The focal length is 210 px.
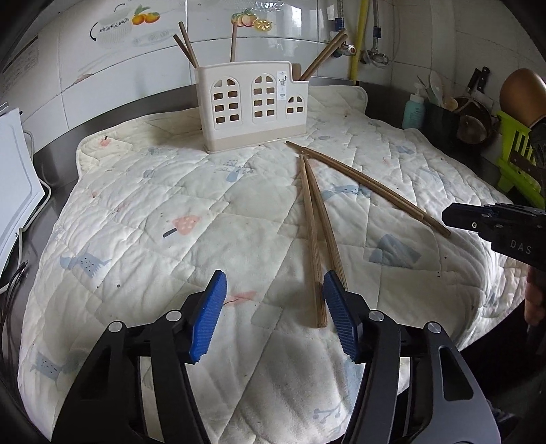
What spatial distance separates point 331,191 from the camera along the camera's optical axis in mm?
221

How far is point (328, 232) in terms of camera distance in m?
0.17

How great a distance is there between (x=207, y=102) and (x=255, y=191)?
16.7 cm

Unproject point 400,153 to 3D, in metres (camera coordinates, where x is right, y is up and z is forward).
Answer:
(0.224, 0.121, 0.316)

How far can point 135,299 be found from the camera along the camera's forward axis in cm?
12.2

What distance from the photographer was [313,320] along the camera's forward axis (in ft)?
0.38

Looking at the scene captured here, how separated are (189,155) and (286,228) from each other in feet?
0.75

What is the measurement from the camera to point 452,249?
148 millimetres

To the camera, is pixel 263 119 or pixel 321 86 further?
pixel 321 86

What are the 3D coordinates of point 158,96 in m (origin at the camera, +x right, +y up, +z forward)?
(-0.249, 0.267, 0.341)

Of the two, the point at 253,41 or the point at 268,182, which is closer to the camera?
the point at 268,182

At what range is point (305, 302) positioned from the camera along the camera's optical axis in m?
0.13

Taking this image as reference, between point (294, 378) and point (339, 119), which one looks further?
point (339, 119)

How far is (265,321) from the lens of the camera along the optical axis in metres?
0.12

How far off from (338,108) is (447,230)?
479 mm

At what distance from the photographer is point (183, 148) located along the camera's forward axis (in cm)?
34.3

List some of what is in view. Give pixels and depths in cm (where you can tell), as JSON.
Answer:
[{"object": "white utensil holder", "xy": [253, 105], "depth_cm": 29.2}, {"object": "green rack", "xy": [506, 135]}, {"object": "teal bottle", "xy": [413, 109], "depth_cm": 44.6}, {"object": "quilted mat", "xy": [153, 211], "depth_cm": 20.0}, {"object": "dark utensil pot", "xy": [444, 120]}]

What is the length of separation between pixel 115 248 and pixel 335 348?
0.20 meters
